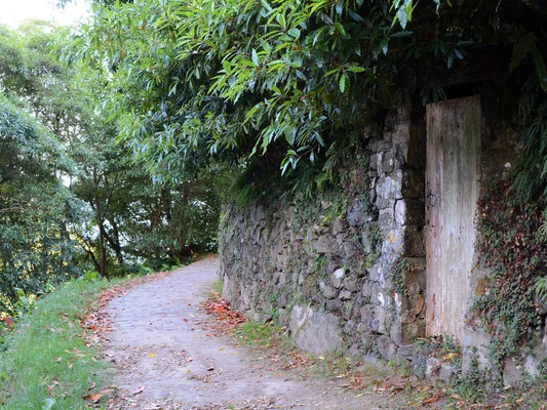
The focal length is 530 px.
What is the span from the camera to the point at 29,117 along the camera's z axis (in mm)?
12892

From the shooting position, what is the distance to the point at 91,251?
2129 cm

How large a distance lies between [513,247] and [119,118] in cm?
622

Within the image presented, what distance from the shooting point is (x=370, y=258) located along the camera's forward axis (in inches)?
214

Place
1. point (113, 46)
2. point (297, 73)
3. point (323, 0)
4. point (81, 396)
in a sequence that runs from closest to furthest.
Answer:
point (323, 0) < point (297, 73) < point (81, 396) < point (113, 46)

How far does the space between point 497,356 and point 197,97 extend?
174 inches

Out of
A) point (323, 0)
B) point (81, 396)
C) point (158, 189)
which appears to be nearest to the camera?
point (323, 0)

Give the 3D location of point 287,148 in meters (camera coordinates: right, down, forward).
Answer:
(0.20, -0.78, 7.31)

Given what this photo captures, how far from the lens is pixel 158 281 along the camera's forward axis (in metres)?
13.6

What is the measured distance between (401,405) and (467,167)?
2.01 meters

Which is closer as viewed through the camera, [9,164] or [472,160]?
[472,160]

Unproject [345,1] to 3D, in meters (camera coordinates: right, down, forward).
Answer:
(0.45, -1.29, 3.36)

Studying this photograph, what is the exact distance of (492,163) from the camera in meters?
4.18

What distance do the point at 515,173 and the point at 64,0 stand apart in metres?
5.81

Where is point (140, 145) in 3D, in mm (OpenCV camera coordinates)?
(-1913, -860, 7557)

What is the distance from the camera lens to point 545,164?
138 inches

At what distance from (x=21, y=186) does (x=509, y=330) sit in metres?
12.6

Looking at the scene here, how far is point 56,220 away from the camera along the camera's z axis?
13620mm

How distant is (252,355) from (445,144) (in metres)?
3.54

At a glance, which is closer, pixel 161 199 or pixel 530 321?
pixel 530 321

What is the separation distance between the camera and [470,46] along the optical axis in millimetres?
4042

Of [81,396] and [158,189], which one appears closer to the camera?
[81,396]

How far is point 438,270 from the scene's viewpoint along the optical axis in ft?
15.8
